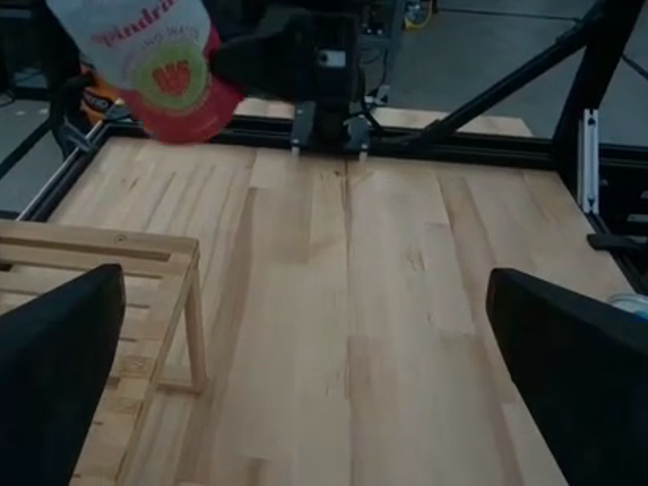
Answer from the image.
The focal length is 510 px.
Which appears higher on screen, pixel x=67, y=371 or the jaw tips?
the jaw tips
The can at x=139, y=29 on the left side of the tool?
yes
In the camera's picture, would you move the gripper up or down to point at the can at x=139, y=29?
up
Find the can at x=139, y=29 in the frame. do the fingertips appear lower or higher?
lower
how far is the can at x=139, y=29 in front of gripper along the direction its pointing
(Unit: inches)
6.3 in
